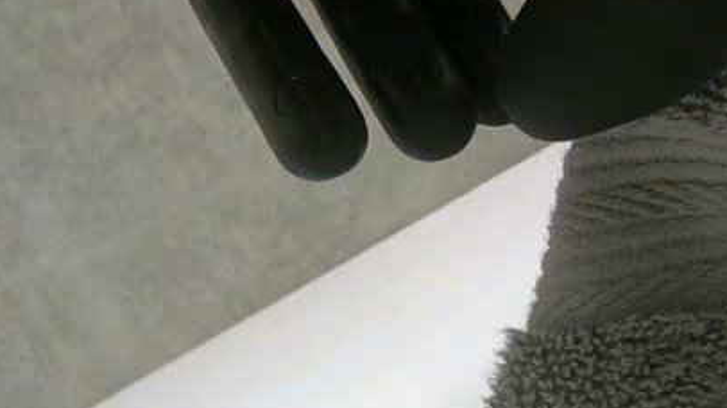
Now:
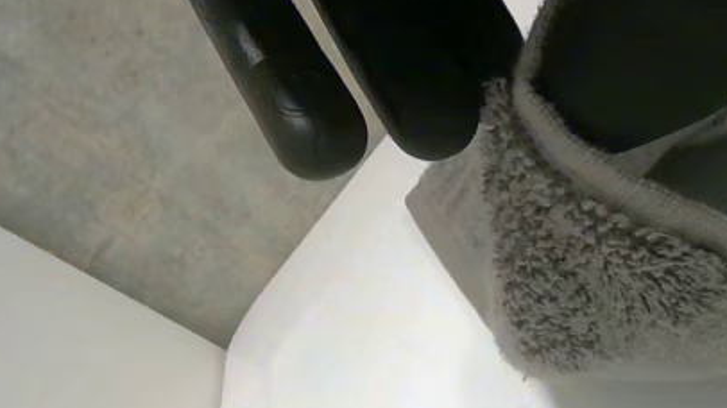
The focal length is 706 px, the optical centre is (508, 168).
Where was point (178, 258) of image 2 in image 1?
out of view
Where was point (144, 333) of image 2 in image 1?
out of view
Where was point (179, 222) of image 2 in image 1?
[12, 323]
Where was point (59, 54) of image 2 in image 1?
out of view
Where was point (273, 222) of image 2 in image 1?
[111, 354]
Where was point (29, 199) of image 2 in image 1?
out of view
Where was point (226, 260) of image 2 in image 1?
[43, 377]
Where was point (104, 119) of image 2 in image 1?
out of view
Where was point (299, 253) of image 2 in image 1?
[123, 398]
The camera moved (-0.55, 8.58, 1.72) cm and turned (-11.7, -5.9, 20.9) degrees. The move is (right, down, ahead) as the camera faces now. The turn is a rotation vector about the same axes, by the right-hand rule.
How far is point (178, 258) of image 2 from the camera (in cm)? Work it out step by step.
Match in image 1: out of view, so can't triangulate
Depth by eye ≈ 64.0 cm
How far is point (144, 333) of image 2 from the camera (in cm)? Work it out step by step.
Match in image 1: out of view, so can't triangulate
Depth by eye ≈ 58.7 cm
